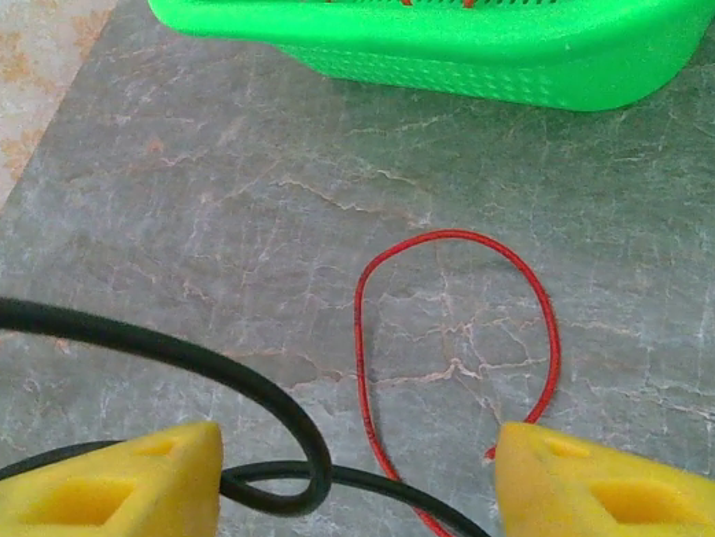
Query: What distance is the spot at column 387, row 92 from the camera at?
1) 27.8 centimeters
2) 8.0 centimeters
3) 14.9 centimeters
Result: 1
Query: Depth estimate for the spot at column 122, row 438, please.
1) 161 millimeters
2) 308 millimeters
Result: 2
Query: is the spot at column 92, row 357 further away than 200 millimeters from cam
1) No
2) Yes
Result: 2
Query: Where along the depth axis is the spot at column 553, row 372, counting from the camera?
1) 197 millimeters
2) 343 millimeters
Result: 1
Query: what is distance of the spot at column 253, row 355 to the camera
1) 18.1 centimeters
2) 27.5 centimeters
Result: 2
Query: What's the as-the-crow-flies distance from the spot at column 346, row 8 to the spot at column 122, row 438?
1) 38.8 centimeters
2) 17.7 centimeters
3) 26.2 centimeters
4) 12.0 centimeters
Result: 3
